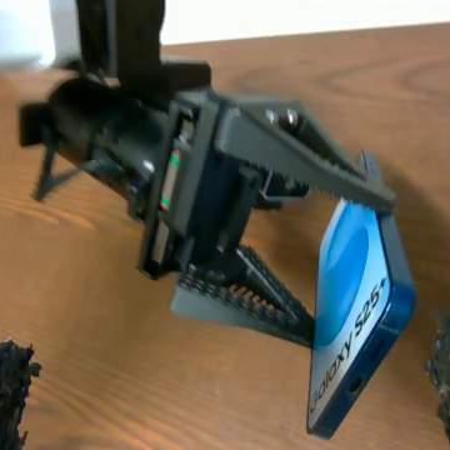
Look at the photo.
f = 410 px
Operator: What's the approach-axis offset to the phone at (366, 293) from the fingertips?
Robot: 0.053 meters along the approach axis.
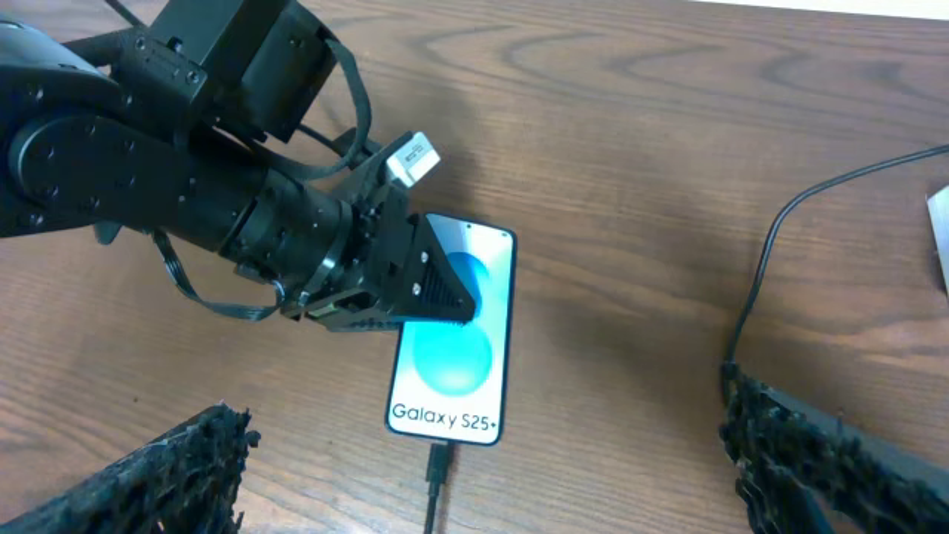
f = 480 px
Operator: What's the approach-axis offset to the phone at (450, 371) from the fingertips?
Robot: 0.192 meters along the approach axis.
